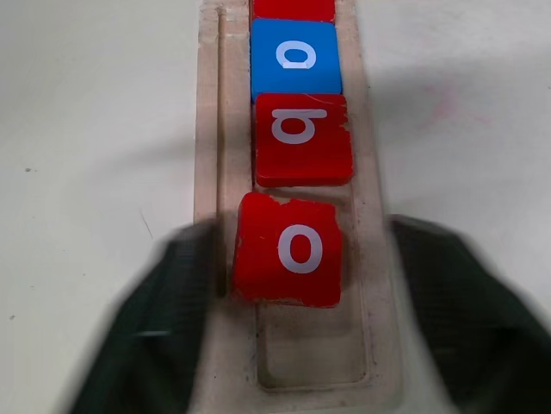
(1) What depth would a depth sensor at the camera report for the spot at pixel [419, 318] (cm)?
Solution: 8.2 cm
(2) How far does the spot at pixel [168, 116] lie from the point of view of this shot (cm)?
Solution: 12.8 cm
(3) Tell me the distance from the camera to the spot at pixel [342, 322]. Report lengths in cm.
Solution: 10.3 cm
